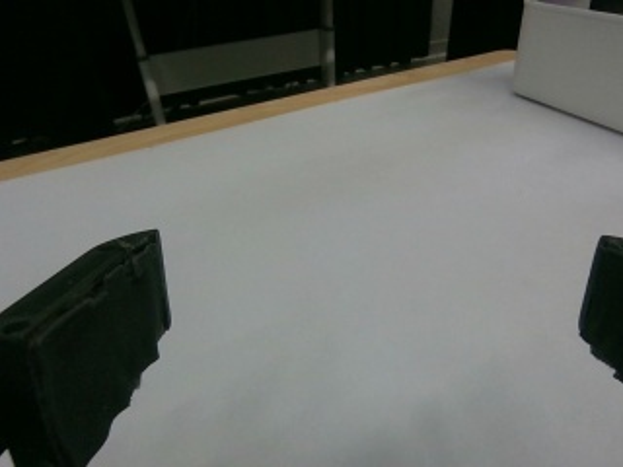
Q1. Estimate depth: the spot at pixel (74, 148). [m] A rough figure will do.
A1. 0.44 m

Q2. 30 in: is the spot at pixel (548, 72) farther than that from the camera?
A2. no

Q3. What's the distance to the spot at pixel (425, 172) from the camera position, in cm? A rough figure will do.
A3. 33 cm

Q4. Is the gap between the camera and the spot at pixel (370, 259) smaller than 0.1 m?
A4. no

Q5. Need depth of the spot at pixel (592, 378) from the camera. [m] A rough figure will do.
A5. 0.18 m

